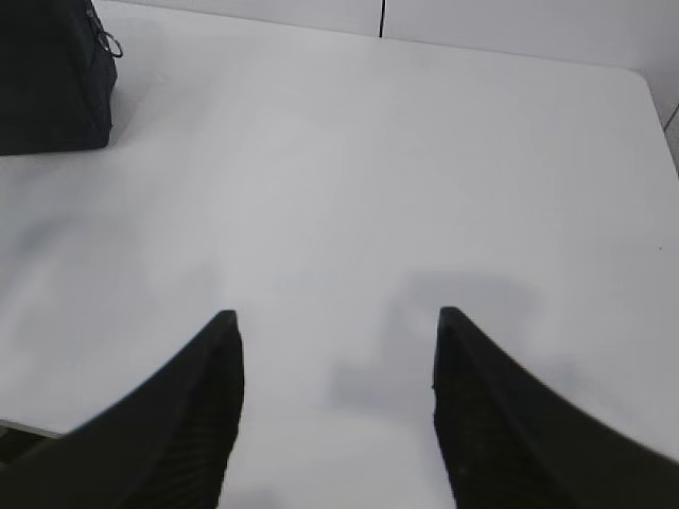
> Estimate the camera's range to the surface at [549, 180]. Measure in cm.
50.1
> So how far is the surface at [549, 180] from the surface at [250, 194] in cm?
28.4
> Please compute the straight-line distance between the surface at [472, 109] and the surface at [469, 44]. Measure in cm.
15.6
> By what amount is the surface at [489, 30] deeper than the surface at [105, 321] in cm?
26.1
